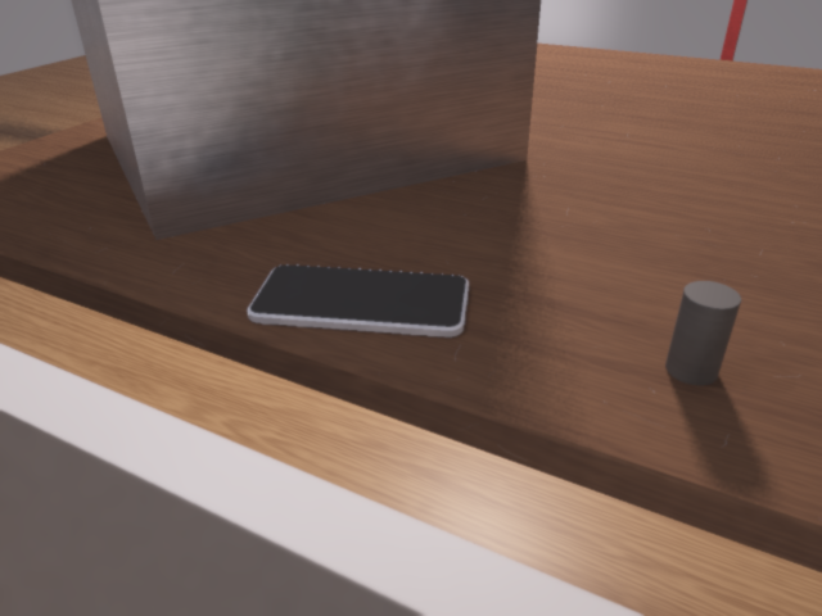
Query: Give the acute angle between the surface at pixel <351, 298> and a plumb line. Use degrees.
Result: roughly 90 degrees
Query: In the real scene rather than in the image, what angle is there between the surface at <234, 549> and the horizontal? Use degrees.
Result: roughly 90 degrees
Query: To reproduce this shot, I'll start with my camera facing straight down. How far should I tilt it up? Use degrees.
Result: roughly 57 degrees
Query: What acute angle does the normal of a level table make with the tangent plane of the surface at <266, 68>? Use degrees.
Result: roughly 0 degrees
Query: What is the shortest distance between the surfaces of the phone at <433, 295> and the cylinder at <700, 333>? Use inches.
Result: roughly 5 in
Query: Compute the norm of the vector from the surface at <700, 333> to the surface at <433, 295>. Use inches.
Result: roughly 7 in
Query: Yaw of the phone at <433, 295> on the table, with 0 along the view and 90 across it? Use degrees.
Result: roughly 82 degrees
